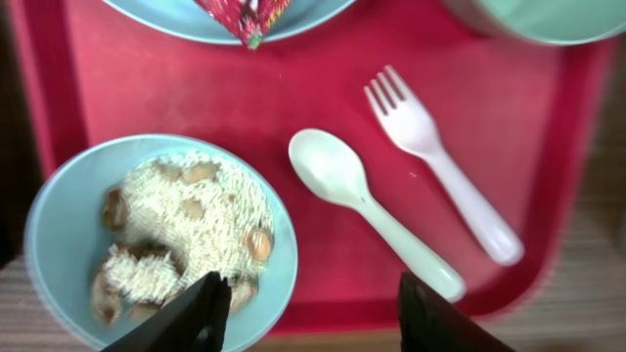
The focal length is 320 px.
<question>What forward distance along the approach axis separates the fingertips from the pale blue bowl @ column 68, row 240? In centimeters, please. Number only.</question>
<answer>5.0</answer>
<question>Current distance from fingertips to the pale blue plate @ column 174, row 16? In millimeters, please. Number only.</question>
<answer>143</answer>
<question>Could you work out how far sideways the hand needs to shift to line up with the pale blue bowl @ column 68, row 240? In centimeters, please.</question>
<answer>left: 11.6</answer>
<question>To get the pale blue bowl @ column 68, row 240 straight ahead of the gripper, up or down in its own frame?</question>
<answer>down</answer>
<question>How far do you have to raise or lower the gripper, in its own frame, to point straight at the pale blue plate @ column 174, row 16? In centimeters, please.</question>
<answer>up: 7.5</answer>
